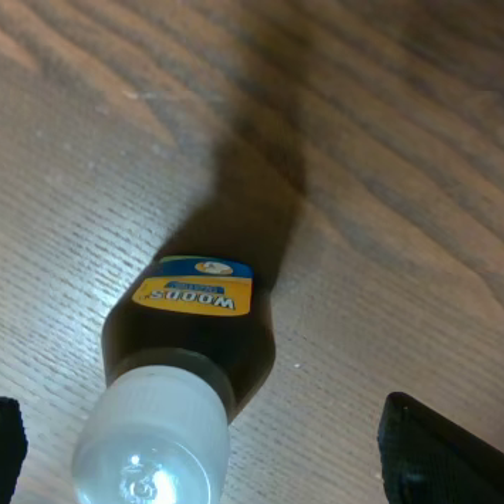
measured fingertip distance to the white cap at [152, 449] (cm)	1.3
